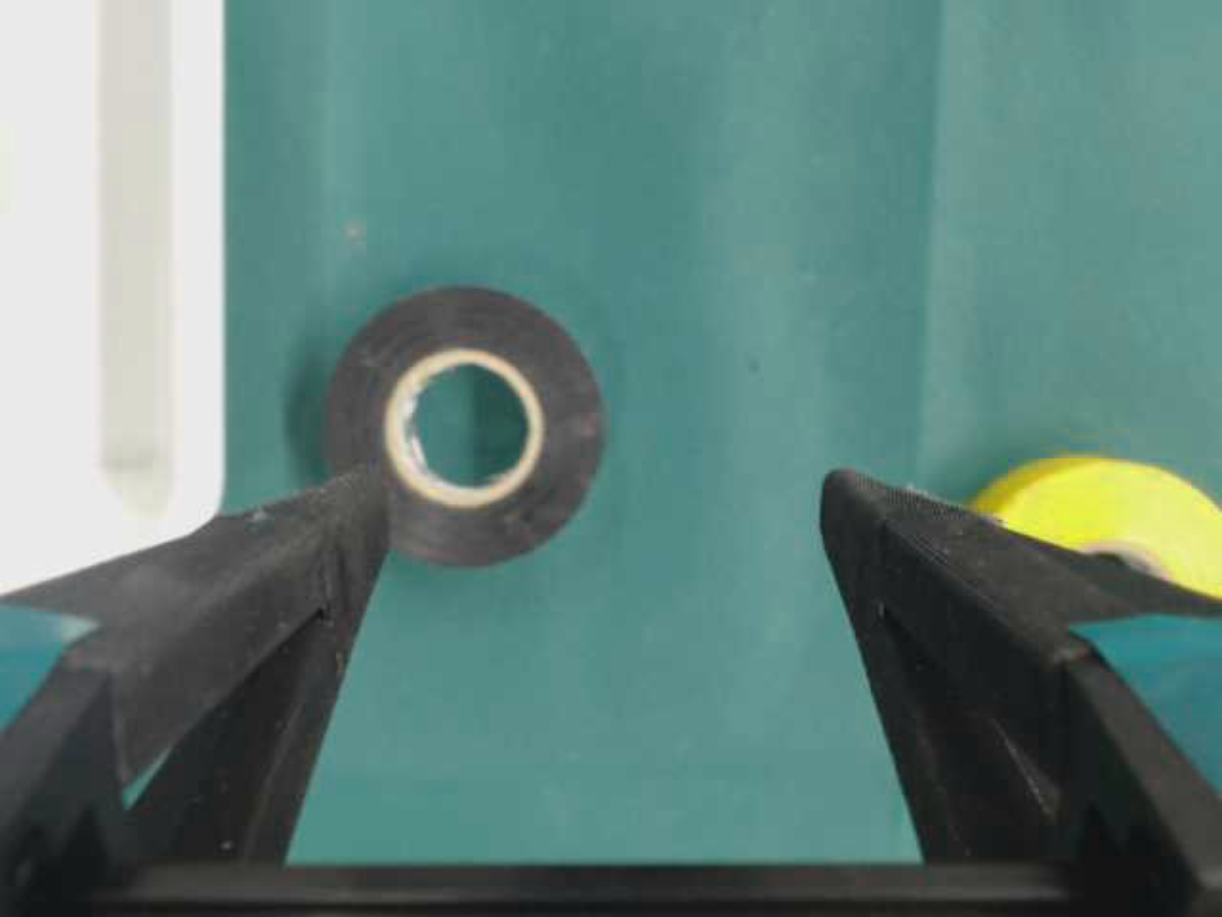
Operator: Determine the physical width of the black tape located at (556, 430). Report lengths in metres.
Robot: That'd be about 0.06 metres.
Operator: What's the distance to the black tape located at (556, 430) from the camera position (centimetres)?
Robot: I'd say 29 centimetres.
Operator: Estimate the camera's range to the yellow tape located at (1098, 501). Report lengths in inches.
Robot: I'd say 11 inches.
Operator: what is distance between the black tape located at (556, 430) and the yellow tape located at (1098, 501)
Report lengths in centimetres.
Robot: Approximately 13 centimetres.
